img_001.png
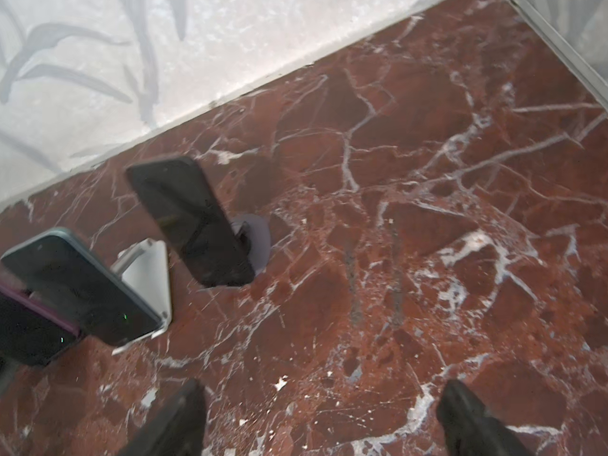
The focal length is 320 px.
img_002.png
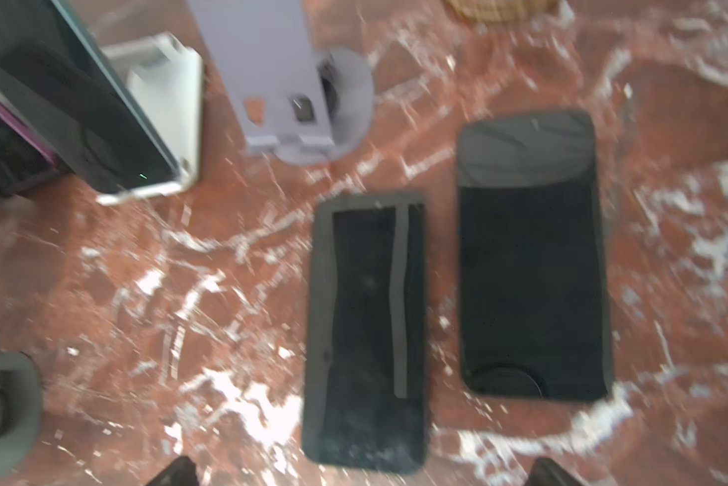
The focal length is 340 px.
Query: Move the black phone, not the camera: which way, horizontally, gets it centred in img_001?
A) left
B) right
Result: B
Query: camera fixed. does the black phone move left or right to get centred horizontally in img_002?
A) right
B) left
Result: B
